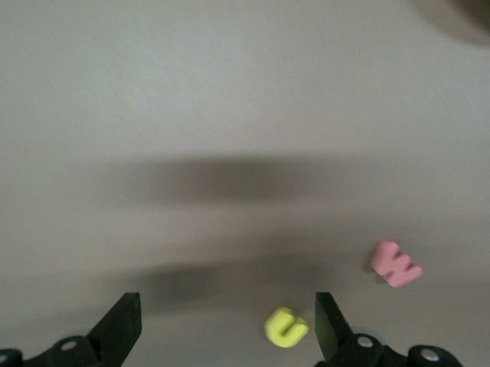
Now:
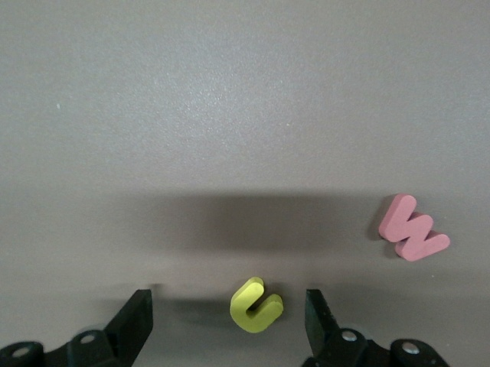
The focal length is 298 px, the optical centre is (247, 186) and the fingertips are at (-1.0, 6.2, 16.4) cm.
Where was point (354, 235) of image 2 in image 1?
[352, 268]
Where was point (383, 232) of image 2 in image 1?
[375, 268]
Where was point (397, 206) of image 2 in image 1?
[384, 250]
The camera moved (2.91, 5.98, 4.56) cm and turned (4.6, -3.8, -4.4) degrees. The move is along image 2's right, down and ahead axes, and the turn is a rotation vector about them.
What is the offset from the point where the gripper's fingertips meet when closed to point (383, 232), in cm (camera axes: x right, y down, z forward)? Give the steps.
In image 1: (375, 268)
Lens distortion: small
With the camera's turn undone = (375, 268) rotated by (-4.6, 3.8, 4.4) degrees = (395, 308)
Shift in y = 308 - 232 = 76 px
Pixels from centre = 308 - 186 = 122 px
Depth = (focal length × move down - pixels from centre × move ahead) / shift = (298 × 5.98 - 122 × 4.56) / 76 = (1782.04 - 556.32) / 76 = 1225.72 / 76 = 16.1 cm
Right of the camera = (x - centre x) × depth / focal length = (383 - 247) × 16.1 / 298 = 7.3 cm
Down from the camera = (y - centre y) × depth / focal length = (232 - 186) × 16.1 / 298 = 2.5 cm
Offset = (right, down, depth) - fingertips = (7.3, 2.5, 16.1) - (-1.0, 6.2, 16.4) = (8.3, -3.7, -0.3) cm
Is that point where the fingertips would close? no
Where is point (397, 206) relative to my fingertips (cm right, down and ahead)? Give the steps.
In image 1: (384, 250)
Lens distortion: small
With the camera's turn undone = (384, 250) rotated by (-4.6, 3.8, 4.4) degrees = (406, 290)
Shift in y = 290 - 206 = 84 px
Pixels from centre = 290 - 186 = 104 px
Depth = (focal length × move down - pixels from centre × move ahead) / shift = (298 × 5.98 - 104 × 4.56) / 84 = (1782.04 - 474.24) / 84 = 1307.8 / 84 = 15.6 cm
Right of the camera = (x - centre x) × depth / focal length = (397 - 247) × 15.6 / 298 = 7.9 cm
Down from the camera = (y - centre y) × depth / focal length = (206 - 186) × 15.6 / 298 = 1.0 cm
Offset = (right, down, depth) - fingertips = (7.9, 1.0, 15.6) - (-1.0, 6.2, 16.4) = (8.9, -5.2, -0.8) cm
Is that point where the fingertips would close? no
